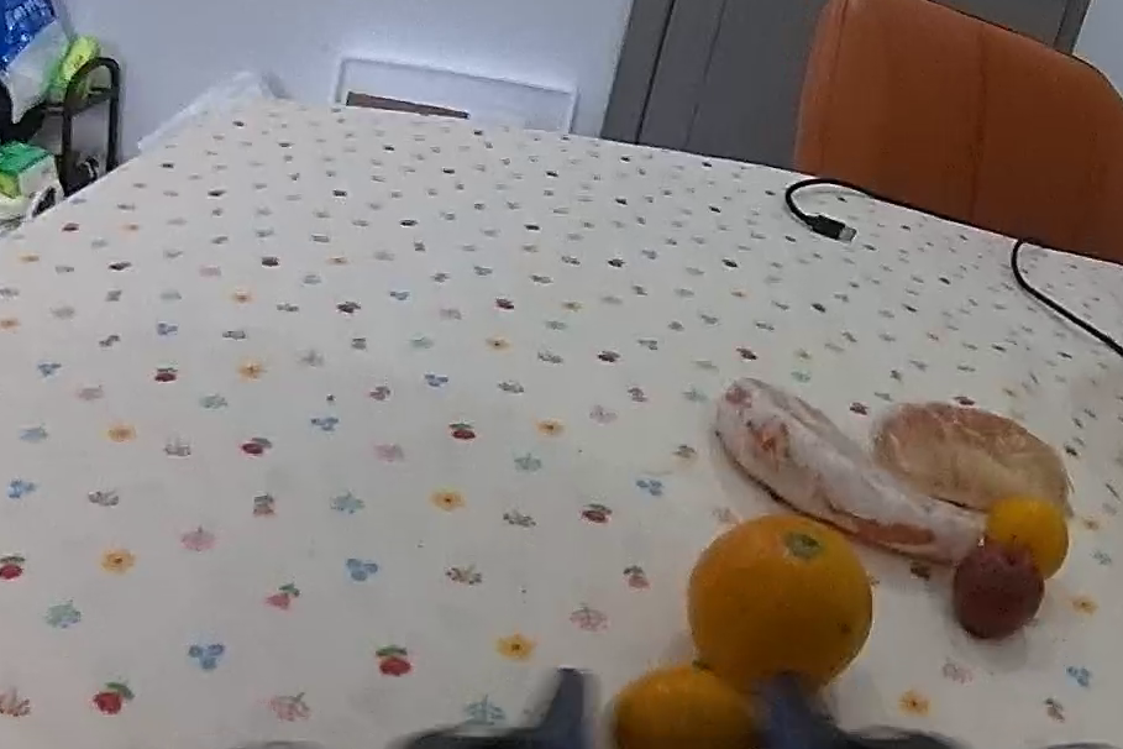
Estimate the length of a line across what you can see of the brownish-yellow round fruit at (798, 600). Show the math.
Physical size ≈ 3.7 cm
Edges: (688, 608), (871, 595)
Size in pixels = √((871 − 688)² + (608 − 595)²) = 183 px
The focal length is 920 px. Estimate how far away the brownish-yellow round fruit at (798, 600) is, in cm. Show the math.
Depth = focal length × physical size / size in pixels = 920 × 3.7 / 183 = 18.6 cm
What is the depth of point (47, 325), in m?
0.235
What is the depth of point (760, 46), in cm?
162.1
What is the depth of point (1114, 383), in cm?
41.8
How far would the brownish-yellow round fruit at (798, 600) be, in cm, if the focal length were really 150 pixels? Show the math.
Depth = focal length × physical size / size in pixels = 150 × 3.7 / 183 = 3.0 cm
